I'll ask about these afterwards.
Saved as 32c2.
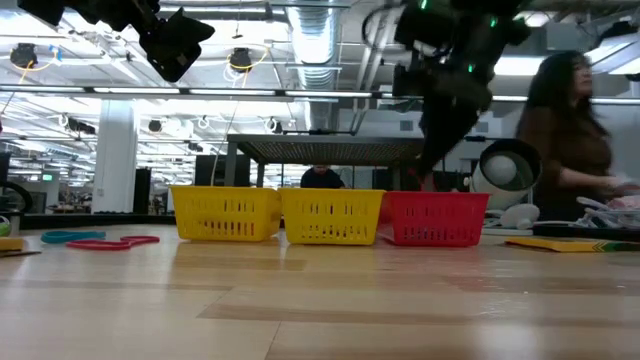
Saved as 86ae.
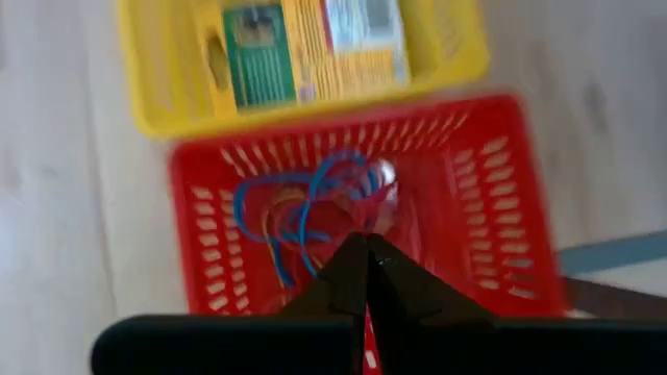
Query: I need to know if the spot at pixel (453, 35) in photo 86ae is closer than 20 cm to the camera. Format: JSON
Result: {"answer": true}
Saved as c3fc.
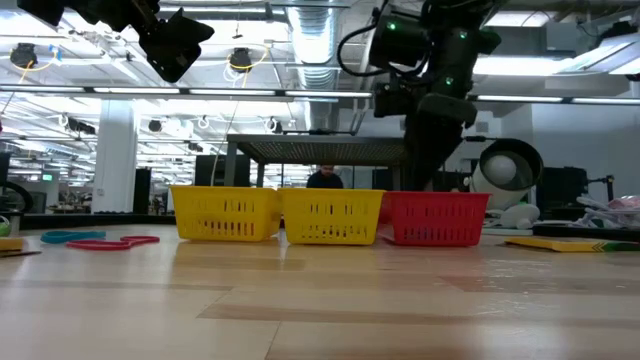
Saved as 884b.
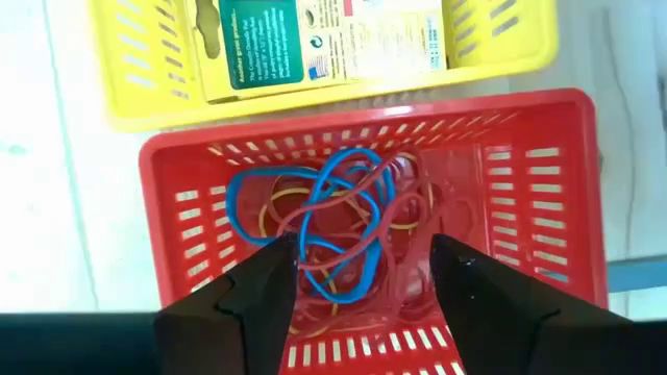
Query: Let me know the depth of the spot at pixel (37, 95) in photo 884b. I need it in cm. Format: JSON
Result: {"answer_cm": 16.1}
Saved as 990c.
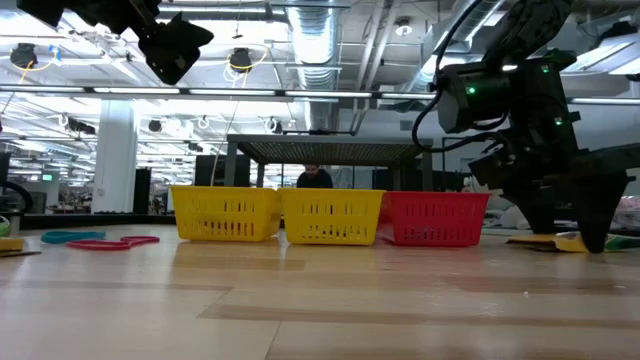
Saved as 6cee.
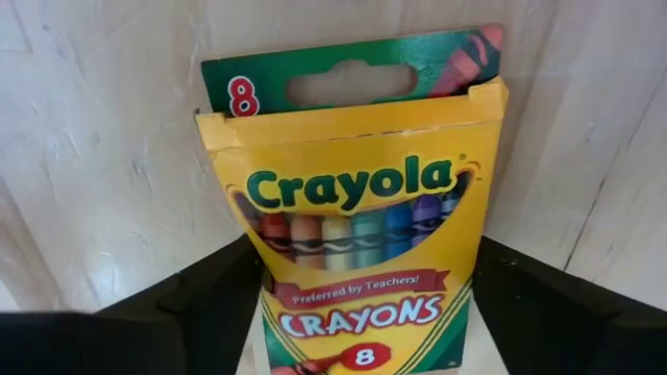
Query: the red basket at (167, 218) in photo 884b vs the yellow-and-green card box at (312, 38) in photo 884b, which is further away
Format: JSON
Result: {"answer": "yellow-and-green card box"}
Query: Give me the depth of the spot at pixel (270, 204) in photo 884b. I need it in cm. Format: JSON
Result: {"answer_cm": 15.9}
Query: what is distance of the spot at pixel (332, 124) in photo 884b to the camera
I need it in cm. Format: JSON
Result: {"answer_cm": 11.1}
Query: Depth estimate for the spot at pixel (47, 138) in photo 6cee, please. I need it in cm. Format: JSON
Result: {"answer_cm": 8.6}
